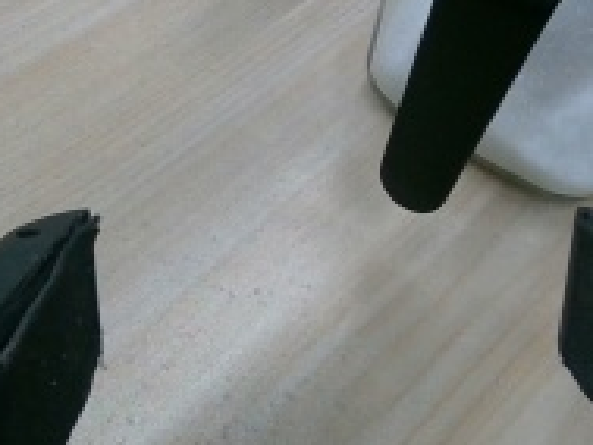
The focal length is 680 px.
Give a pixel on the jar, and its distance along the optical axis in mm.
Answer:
(560, 89), 146 mm

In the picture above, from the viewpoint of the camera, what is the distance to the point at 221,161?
0.168m

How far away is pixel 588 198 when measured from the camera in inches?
6.82

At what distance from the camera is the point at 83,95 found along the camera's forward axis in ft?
0.574

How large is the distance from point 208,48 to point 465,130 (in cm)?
9.0

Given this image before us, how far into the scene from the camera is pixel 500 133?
160 mm

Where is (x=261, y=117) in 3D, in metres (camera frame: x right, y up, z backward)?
(-0.009, 0.027, -0.177)

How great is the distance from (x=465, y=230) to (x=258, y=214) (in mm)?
50

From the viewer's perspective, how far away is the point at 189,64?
18.5cm

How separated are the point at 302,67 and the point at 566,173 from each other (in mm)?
74

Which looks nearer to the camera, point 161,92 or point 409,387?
point 409,387

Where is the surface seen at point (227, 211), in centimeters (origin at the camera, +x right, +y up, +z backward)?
(-1.6, 0.3, -16.0)

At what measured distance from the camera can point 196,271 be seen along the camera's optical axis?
0.151 m

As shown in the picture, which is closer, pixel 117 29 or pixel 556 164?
pixel 556 164

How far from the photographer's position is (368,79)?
18.8cm

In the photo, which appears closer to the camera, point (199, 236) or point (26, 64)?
point (199, 236)

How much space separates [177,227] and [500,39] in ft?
0.269

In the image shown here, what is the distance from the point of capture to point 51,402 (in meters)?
0.081
